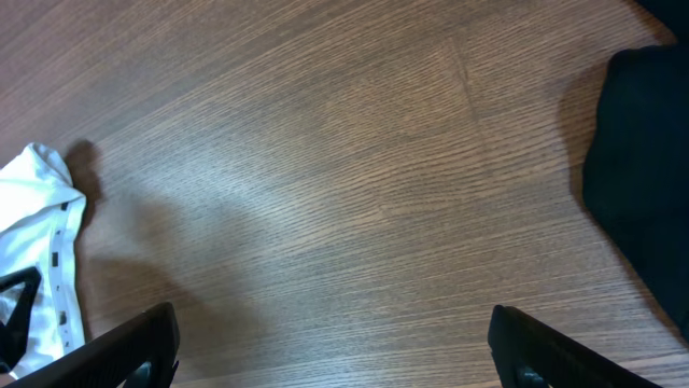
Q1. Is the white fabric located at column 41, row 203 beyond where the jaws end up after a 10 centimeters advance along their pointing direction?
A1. Yep

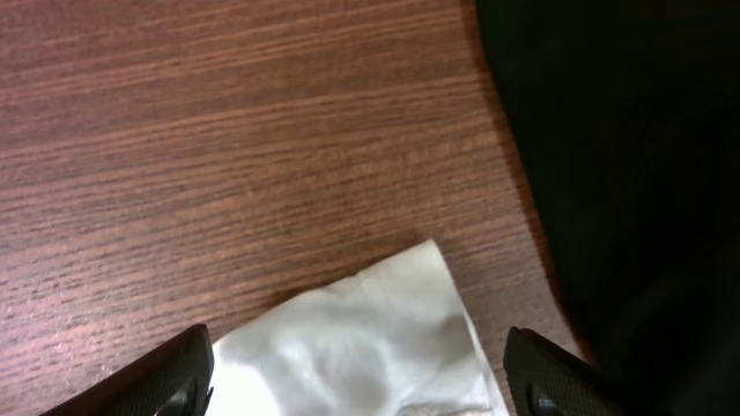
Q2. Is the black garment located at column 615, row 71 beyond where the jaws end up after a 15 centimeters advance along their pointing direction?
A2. Nope

